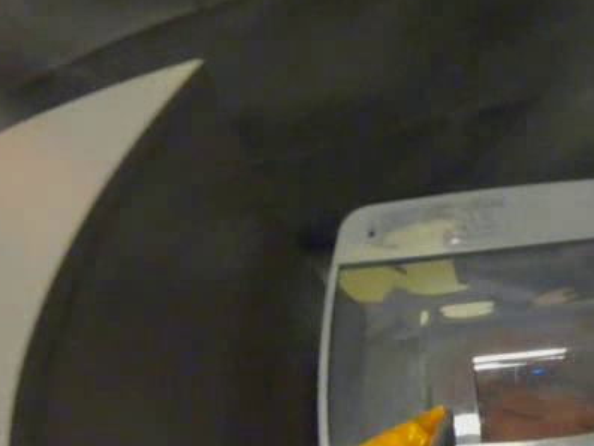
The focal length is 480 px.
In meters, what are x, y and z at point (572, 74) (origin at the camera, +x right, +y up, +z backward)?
(0.332, 0.226, -0.514)

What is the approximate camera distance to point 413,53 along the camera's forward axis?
0.55m

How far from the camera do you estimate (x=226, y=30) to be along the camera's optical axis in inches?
22.51

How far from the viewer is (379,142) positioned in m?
0.65

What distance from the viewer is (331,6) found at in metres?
0.53

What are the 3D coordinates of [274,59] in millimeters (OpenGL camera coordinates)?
(-47, 232, -592)

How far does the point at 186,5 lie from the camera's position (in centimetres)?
54.9

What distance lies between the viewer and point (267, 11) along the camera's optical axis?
0.54m

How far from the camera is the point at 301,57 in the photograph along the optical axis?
1.917 feet

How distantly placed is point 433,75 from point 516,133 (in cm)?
15.1

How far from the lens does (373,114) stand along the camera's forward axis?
0.62 m

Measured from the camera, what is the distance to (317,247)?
779 mm

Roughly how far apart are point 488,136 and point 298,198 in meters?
0.30

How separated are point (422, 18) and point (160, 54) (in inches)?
14.03

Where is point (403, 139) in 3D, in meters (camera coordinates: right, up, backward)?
(0.142, 0.130, -0.644)
